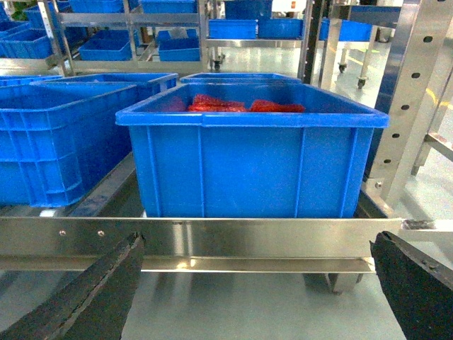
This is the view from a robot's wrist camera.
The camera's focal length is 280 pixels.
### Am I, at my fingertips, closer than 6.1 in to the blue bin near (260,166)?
no

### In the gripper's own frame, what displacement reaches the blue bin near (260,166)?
1.0 in to the right; 4.4 in down; 10.4 in forward

